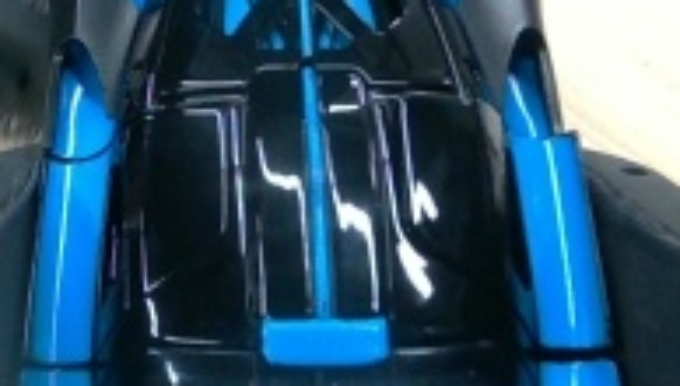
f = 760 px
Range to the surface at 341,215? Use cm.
Around 8.2 cm
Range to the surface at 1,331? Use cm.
Around 7.0 cm
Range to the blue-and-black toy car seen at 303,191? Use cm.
Around 8.1 cm
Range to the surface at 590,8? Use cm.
Around 23.1 cm
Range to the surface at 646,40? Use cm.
Around 22.4 cm
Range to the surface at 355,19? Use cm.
Around 8.6 cm
